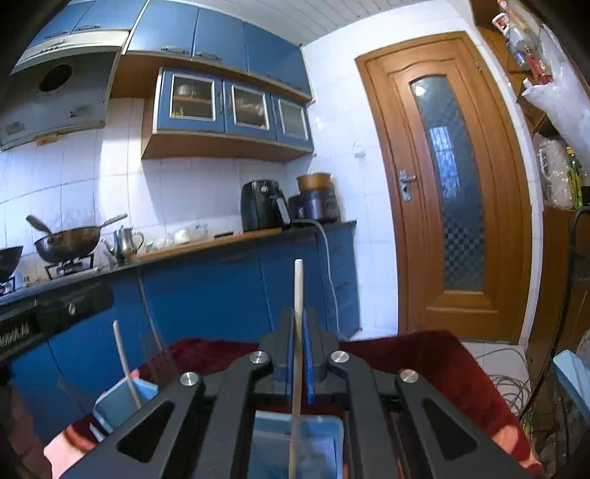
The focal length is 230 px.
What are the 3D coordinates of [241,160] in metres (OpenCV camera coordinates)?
(-0.362, -0.638, 1.391)

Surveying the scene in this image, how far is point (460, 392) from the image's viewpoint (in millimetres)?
183

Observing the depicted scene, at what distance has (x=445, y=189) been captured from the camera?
3.280 feet

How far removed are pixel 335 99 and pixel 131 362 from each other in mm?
1796

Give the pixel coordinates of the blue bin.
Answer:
(122, 401)

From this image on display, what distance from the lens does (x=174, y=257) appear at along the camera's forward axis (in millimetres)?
627

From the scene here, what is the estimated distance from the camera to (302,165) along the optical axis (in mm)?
1591

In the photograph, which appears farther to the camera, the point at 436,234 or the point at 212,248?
the point at 436,234

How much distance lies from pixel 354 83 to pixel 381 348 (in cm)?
157.8

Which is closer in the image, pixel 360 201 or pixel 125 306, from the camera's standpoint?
pixel 125 306

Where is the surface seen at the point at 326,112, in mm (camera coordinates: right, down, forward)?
(217, -1008, 1357)

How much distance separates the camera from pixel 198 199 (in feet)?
3.883

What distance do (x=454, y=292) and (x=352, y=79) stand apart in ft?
4.954

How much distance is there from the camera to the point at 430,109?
36.10 inches

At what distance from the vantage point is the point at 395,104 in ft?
3.401

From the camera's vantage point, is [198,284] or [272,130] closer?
[198,284]

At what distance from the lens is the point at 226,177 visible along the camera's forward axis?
4.316 feet

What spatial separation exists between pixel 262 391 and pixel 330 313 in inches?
48.70
